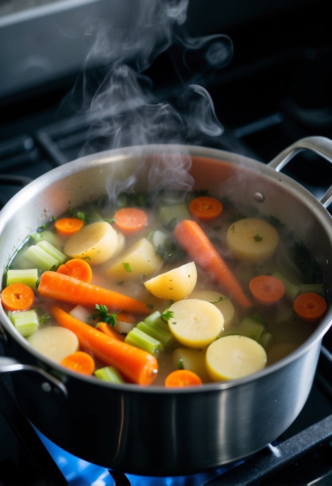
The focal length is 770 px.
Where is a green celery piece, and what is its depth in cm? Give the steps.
Pixel: (157, 333)
Opposite edges: (138, 323), (174, 342)
Size in the image = √((174 − 138)² + (342 − 323)²) = 41 px
Physical size ≈ 3.3 cm
Depth = focal length × physical size / size in the image = 770 × 3.3 / 41 = 62.0 cm
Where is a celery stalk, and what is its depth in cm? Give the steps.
Pixel: (143, 341)
Opposite edges: (127, 334), (161, 350)
Size in the image = √((161 − 127)² + (350 − 334)²) = 38 px
Physical size ≈ 3.0 cm
Depth = focal length × physical size / size in the image = 770 × 3.0 / 38 = 60.8 cm
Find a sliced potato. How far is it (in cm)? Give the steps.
Pixel: (234, 357)
Opposite edges: (206, 362), (266, 353)
Size in the image = √((266 − 206)² + (362 − 353)²) = 61 px
Physical size ≈ 4.6 cm
Depth = focal length × physical size / size in the image = 770 × 4.6 / 61 = 58.1 cm
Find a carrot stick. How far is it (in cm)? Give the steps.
Pixel: (86, 294)
Opposite edges: (40, 281), (149, 309)
Size in the image = √((149 − 40)² + (309 − 281)²) = 113 px
Physical size ≈ 9.7 cm
Depth = focal length × physical size / size in the image = 770 × 9.7 / 113 = 66.1 cm
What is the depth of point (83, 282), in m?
0.667
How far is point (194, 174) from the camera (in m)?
0.777
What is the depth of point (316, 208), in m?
0.669
